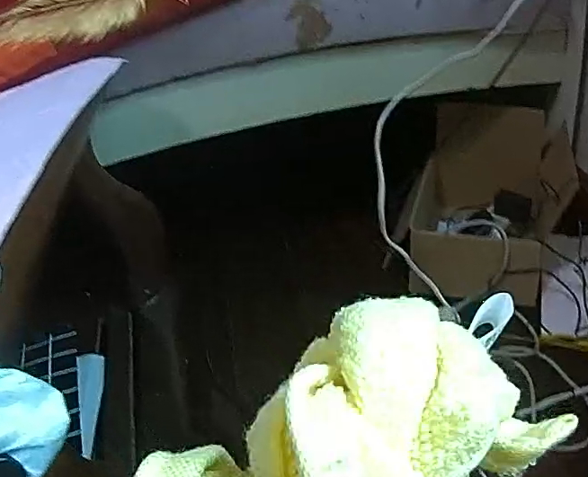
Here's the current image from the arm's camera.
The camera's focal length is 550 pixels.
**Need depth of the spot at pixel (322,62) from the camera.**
Approximately 77.5 centimeters.

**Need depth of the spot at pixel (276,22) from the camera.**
Approximately 72.4 centimeters.

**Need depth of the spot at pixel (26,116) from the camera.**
Approximately 49.9 centimeters.

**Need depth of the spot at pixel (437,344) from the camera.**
Approximately 10.3 centimeters.

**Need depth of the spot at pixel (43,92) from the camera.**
Approximately 57.0 centimeters.

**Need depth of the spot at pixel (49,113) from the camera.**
Approximately 48.0 centimeters.

